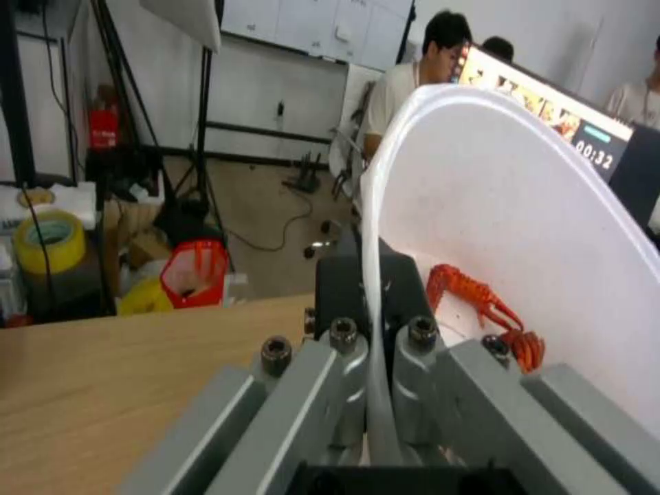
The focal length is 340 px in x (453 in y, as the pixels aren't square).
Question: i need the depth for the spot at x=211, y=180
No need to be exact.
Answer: The estimated depth of the spot at x=211, y=180 from the camera is 268 centimetres.

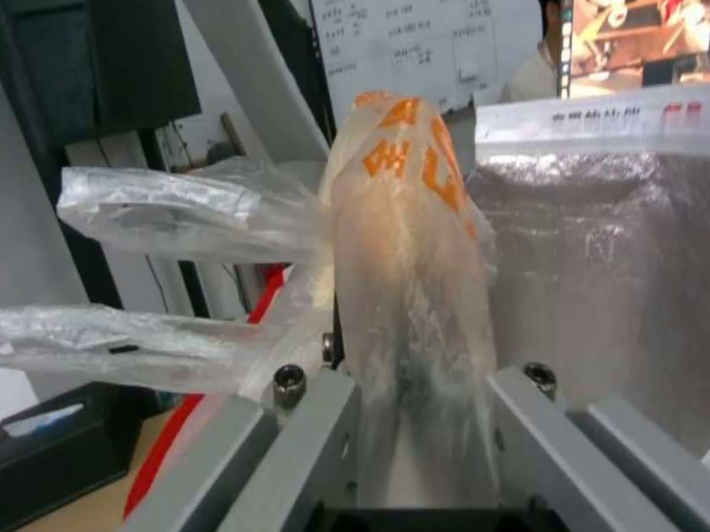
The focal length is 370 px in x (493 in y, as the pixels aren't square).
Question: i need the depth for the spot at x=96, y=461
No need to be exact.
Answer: The estimated depth of the spot at x=96, y=461 from the camera is 59 centimetres.

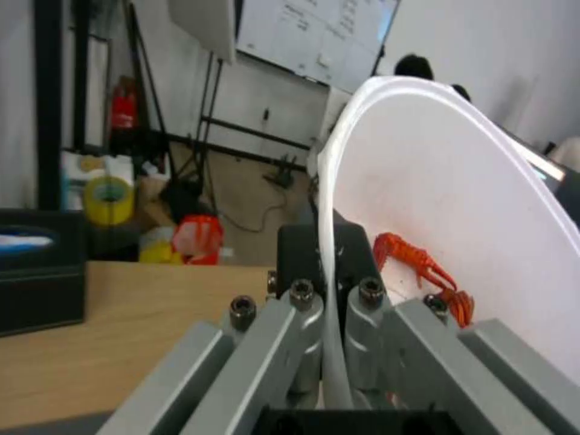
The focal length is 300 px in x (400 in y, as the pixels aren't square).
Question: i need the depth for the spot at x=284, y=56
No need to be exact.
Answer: The estimated depth of the spot at x=284, y=56 from the camera is 270 centimetres.

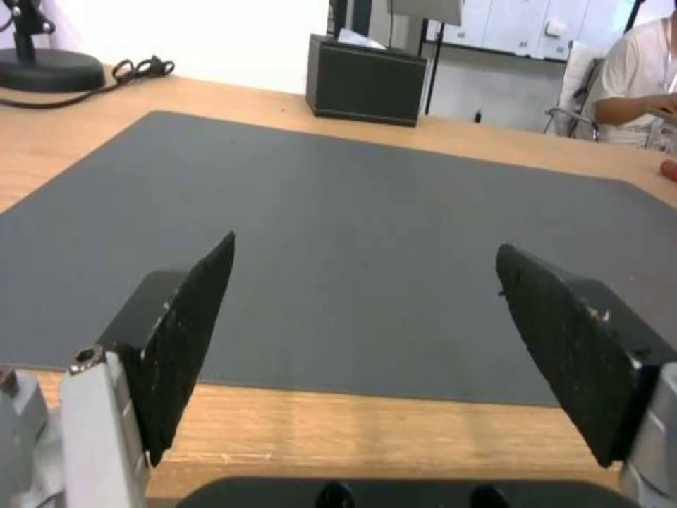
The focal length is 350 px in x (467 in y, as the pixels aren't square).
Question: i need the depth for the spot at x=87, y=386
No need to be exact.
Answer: The estimated depth of the spot at x=87, y=386 from the camera is 7 centimetres.

